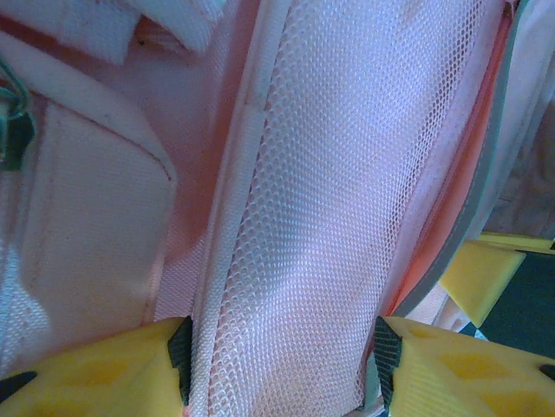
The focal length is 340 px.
* **point (x=340, y=25) depth from viewpoint:** 8.0 cm.
* **est. distance point (x=408, y=369) to the bag at pixel (x=304, y=174):** 5.0 cm.
* **the bag at pixel (x=304, y=174) z-depth:** 8.5 cm.
* **point (x=513, y=344) depth value:** 12.8 cm.
* **farther from viewpoint point (x=408, y=369) vs point (x=392, y=195):** Point (x=392, y=195).
* **point (x=222, y=184) range from camera:** 7.8 cm.
* **depth of point (x=151, y=219):** 7.7 cm.
